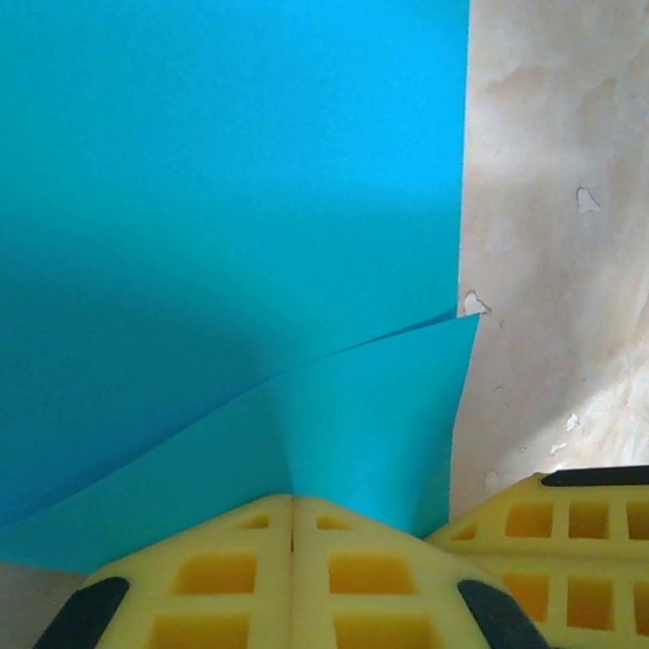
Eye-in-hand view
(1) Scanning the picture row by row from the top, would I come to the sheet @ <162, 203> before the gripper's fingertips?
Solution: Yes.
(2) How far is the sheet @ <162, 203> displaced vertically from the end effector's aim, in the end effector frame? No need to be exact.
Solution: 57 millimetres up.
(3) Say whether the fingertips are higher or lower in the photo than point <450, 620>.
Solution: In the photo, the fingertips appear higher than point <450, 620>.
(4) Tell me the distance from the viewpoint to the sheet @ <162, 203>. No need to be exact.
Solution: The camera is 66 millimetres from the sheet @ <162, 203>.
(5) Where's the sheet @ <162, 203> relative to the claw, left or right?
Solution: Should be left.
